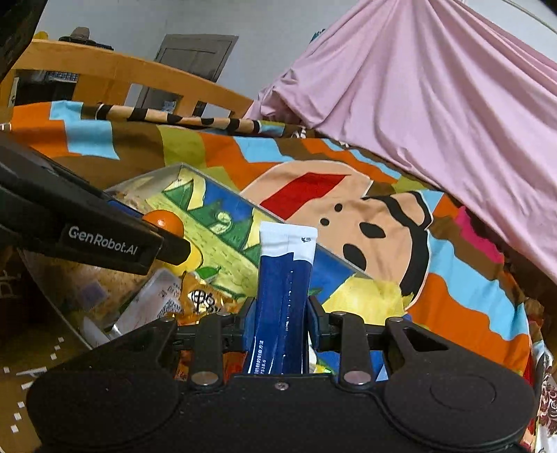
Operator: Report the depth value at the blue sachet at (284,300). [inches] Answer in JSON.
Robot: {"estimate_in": 6}
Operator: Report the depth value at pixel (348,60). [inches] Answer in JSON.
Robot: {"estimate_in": 27}
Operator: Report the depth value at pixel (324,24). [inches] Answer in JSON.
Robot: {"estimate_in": 34}
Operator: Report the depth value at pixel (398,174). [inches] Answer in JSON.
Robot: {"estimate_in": 20}
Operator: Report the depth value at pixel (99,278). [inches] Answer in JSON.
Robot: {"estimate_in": 6}
